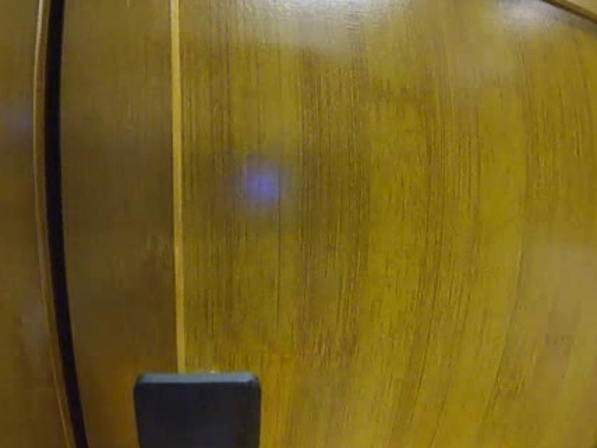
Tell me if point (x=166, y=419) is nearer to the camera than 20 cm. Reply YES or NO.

YES

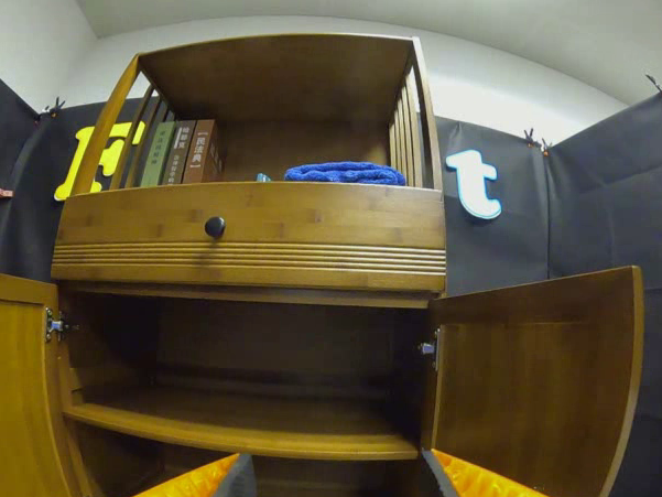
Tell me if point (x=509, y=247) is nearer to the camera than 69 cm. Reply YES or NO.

NO

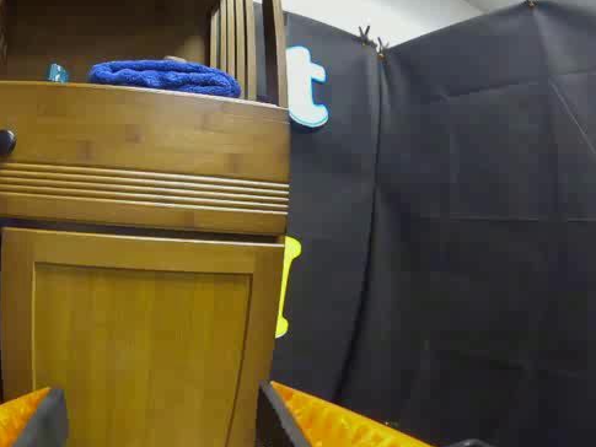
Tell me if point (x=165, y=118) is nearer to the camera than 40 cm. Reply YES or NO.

YES

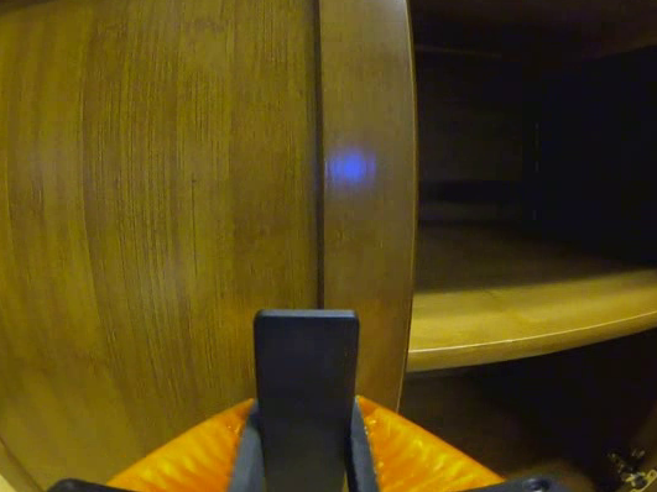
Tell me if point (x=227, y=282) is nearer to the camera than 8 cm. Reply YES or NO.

NO

